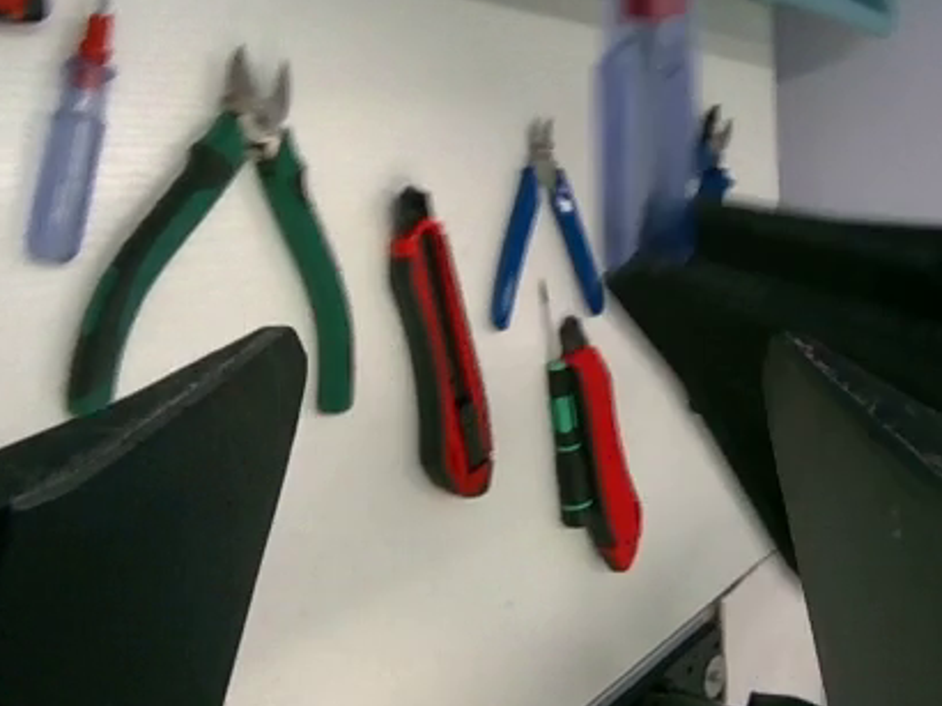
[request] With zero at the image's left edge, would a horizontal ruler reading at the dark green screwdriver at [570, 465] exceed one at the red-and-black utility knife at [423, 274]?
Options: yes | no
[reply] yes
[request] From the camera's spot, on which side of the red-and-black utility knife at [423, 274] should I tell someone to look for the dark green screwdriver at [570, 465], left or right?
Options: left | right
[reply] right
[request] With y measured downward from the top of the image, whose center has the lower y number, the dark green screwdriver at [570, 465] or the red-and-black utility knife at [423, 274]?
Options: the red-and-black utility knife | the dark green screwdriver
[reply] the red-and-black utility knife
